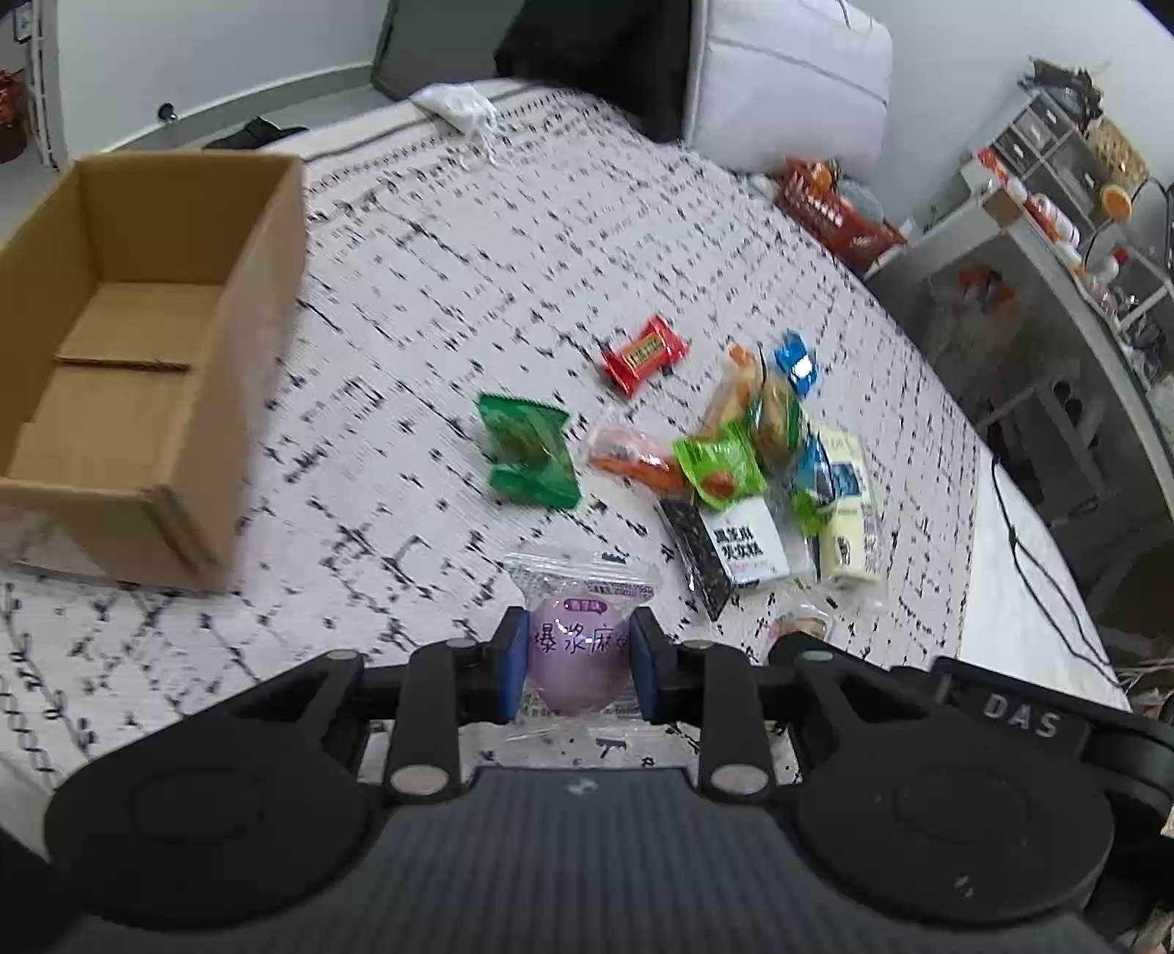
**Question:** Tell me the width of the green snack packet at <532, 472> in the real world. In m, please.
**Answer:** Around 0.035 metres.

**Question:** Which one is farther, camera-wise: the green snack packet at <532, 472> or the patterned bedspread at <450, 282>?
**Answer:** The patterned bedspread.

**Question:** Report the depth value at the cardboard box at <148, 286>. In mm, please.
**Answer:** Around 246 millimetres.

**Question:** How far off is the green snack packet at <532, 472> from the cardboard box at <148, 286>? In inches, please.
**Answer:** Around 10.9 inches.

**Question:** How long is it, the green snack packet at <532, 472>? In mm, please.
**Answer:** Around 53 millimetres.

